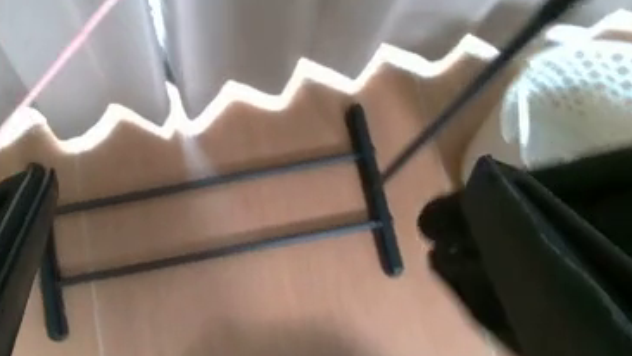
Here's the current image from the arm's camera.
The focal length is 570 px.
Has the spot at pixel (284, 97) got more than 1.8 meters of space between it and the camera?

no

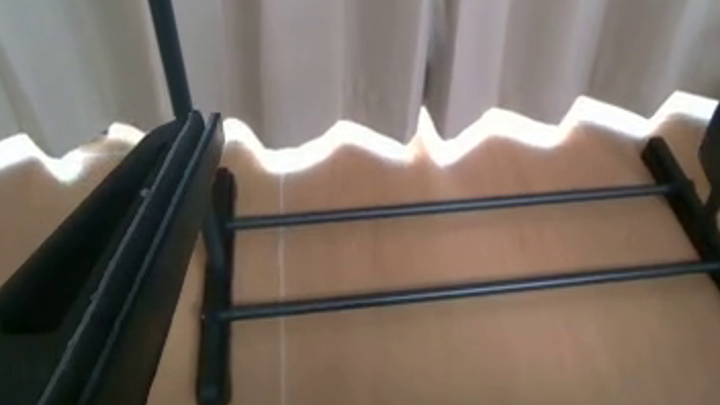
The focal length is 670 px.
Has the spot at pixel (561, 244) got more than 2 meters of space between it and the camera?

no

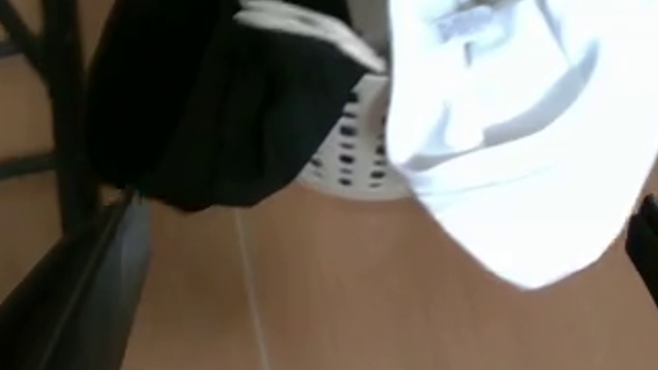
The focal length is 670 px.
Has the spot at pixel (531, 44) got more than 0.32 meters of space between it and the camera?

yes

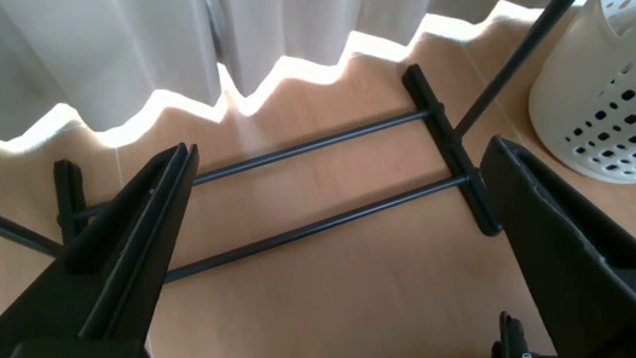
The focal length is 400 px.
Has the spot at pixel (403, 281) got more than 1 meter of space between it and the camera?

no

